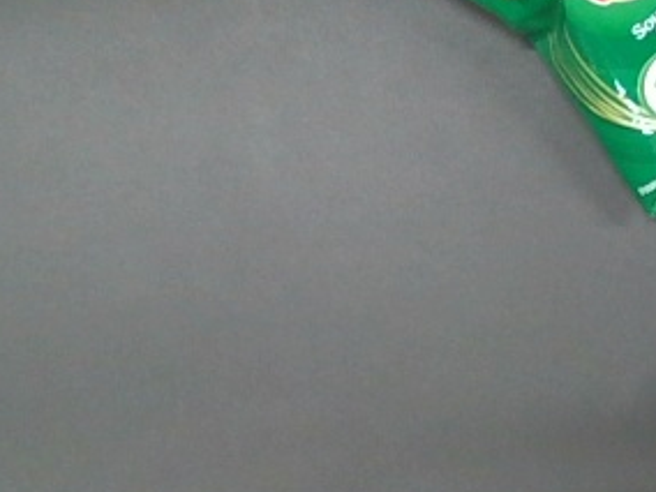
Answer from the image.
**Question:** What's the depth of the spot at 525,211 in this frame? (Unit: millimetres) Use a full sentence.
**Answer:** Along the camera's viewing axis, the spot at 525,211 is 537 millimetres out.

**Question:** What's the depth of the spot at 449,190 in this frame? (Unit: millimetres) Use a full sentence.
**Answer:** Along the camera's viewing axis, the spot at 449,190 is 545 millimetres out.

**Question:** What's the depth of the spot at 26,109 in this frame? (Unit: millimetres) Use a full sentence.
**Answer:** Along the camera's viewing axis, the spot at 26,109 is 590 millimetres out.

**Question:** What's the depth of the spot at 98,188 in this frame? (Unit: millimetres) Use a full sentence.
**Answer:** Along the camera's viewing axis, the spot at 98,188 is 585 millimetres out.

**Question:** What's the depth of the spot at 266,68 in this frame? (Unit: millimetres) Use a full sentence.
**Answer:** Along the camera's viewing axis, the spot at 266,68 is 561 millimetres out.

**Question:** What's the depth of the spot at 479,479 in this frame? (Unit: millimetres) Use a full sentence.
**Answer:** Along the camera's viewing axis, the spot at 479,479 is 550 millimetres out.

